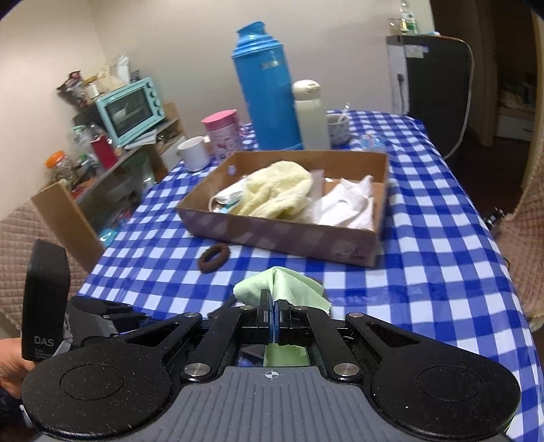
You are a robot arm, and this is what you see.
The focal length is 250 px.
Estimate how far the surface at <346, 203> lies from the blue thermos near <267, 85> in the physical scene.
33.4 cm
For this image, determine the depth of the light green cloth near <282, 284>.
13.3 cm
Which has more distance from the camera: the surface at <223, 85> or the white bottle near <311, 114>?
the surface at <223, 85>
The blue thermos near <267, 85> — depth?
50.5 cm
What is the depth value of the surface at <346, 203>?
39.7 cm
